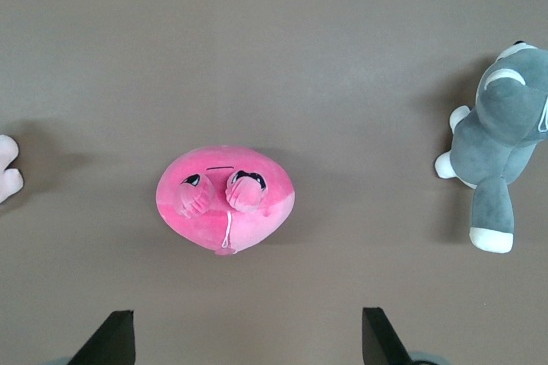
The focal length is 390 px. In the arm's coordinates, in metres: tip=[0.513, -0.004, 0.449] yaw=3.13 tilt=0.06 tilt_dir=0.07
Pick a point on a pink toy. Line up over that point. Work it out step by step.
Pink toy: pixel (224, 197)
Where the gripper would land: (279, 188)
Error right in the picture ~ -0.066 m
Error up in the picture ~ -0.005 m
Picture right, in the arm's axes = (cos(yaw), sin(yaw)) = (cos(3.13), sin(3.13)) = (-1.000, 0.012)
Picture up, in the arm's axes = (-sin(yaw), cos(yaw)) = (-0.012, -1.000)
Move = error right * picture right + error up * picture up = -0.066 * (-1.000, 0.012) + (-0.005) * (-0.012, -1.000) = (0.066, 0.004) m
Target = tip + move = (0.513, -0.004) + (0.066, 0.004) = (0.579, 0.000) m
Distance to move = sqrt(0.066**2 + 0.004**2) = 0.066 m
Lined up already (within 0.02 m)? 0.066 >= 0.02, so no
